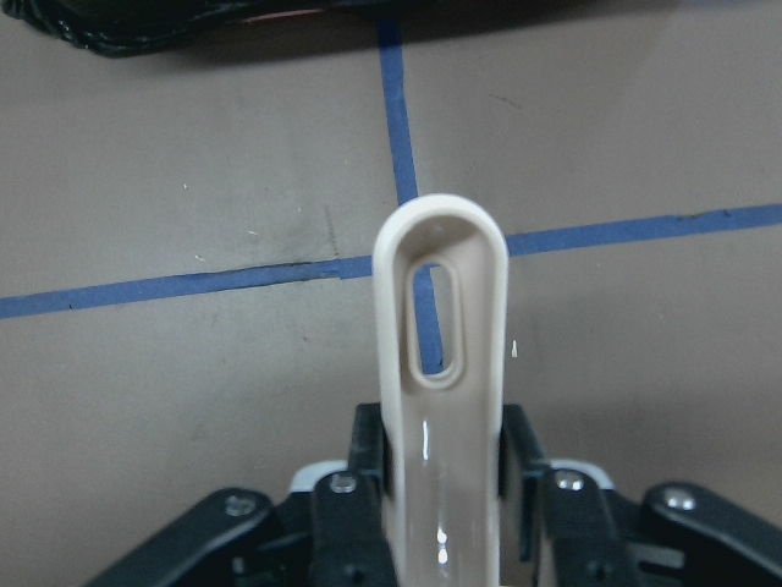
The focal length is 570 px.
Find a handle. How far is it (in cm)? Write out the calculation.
Pixel: (441, 418)
Opposite edges: (381, 390), (501, 390)
Apparent size = 501 - 381 = 120 px
True size: about 3.2 cm
Distance from the camera = focal length * true size / apparent size = 570 * 3.2 / 120 = 15.2 cm
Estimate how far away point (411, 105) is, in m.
0.28
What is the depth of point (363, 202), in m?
0.27
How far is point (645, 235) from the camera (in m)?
0.26
